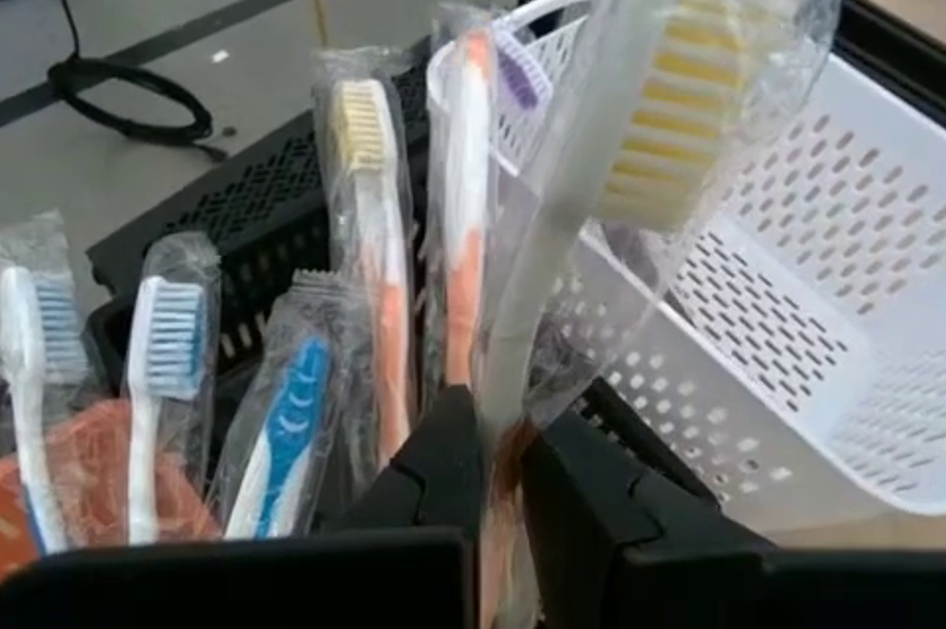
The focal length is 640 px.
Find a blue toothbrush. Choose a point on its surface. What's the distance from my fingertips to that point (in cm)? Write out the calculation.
Where the fingertips would meet: pixel (498, 410), depth ≈ 11.0 cm
Blue toothbrush: pixel (266, 512), depth ≈ 13.9 cm
Ahead = object depth - fingertip depth = 13.9 - 11.0 = 2.9 cm
Right of the fingertips ≈ -4.8 cm
Down from the fingertips ≈ 2.8 cm
Straight-line distance = √(ahead² + right² + down²) = √(2.9² + (-4.8)² + 2.8²) = 6.3 cm
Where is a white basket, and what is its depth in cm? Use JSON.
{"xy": [870, 285], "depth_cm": 26.3}
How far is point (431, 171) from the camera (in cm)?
18.5
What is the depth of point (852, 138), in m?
0.246
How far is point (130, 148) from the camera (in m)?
1.336
